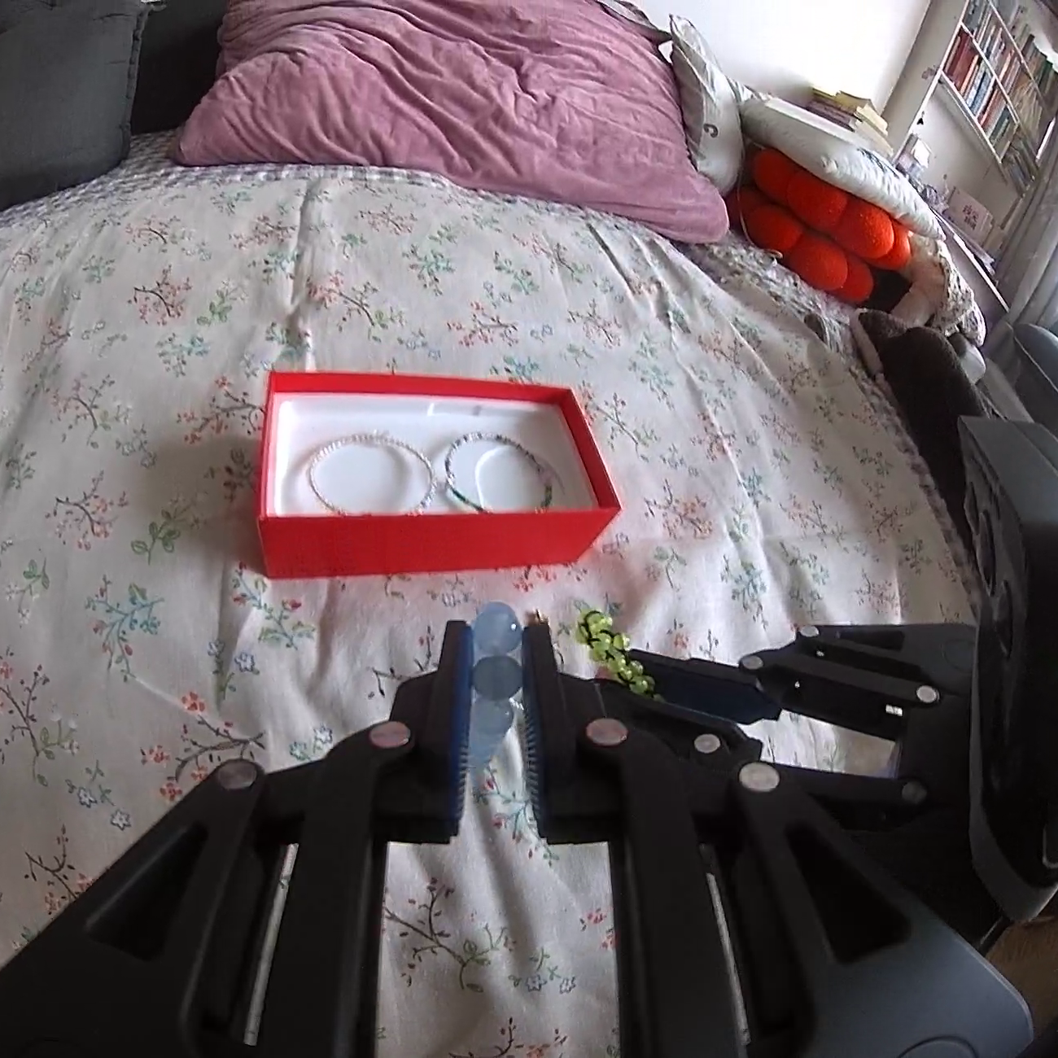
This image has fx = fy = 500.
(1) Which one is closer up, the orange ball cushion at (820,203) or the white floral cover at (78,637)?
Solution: the white floral cover
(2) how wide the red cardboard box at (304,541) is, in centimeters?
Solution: Looks like 10.8 cm.
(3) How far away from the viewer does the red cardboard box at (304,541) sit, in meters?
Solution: It's 0.213 m away.
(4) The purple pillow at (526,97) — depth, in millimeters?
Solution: Maybe 509 mm.
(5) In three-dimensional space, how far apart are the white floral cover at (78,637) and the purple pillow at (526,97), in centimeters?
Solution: Roughly 75.2 cm.
